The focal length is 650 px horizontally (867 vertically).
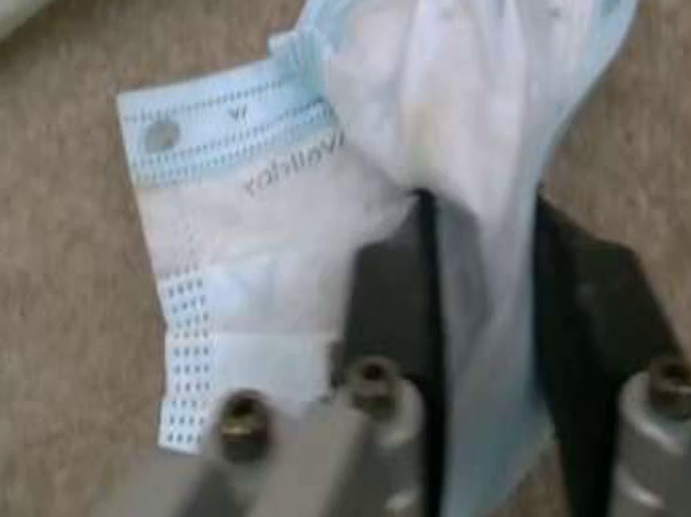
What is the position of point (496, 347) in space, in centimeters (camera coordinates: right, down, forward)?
(2.7, 1.2, 11.4)

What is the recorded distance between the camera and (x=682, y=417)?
7.9cm

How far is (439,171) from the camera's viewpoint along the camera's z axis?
11.7 centimetres

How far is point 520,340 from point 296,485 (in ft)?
0.198

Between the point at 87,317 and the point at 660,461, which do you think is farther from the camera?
the point at 87,317

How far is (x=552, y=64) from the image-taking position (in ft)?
0.420

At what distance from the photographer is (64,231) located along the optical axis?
0.150 meters

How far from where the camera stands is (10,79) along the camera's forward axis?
0.163m

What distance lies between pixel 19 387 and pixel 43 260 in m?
0.021

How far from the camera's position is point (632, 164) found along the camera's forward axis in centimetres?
13.7

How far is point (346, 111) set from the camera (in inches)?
5.04

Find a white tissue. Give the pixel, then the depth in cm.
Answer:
(428, 121), 12.0 cm

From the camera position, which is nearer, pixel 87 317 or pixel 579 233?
pixel 579 233

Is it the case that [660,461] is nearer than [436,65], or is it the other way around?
[660,461]

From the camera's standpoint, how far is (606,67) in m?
0.145

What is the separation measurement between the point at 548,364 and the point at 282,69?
0.071 m

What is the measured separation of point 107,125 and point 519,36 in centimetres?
9.4

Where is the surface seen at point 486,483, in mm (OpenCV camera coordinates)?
(26, 31, 119)
